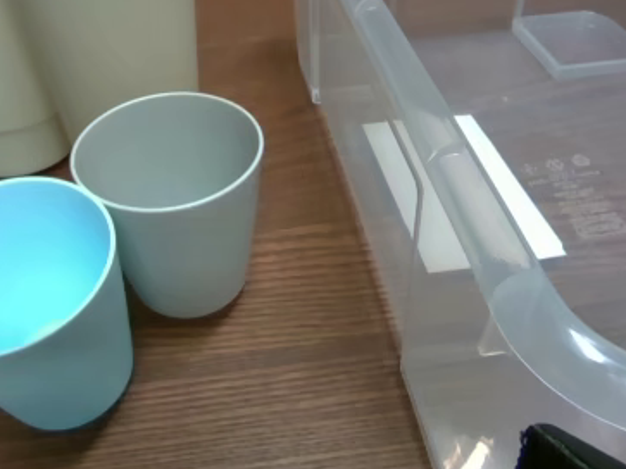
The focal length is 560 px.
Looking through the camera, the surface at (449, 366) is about 207 mm away.
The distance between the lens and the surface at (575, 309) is 272 mm.
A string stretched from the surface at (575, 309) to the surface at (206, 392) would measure 173 mm.
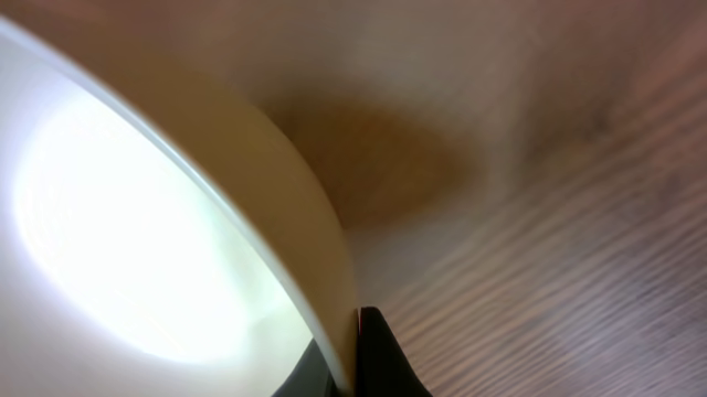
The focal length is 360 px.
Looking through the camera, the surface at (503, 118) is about 214 mm away.
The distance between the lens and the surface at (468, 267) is 240 mm.
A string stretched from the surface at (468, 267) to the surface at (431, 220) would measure 41 mm.
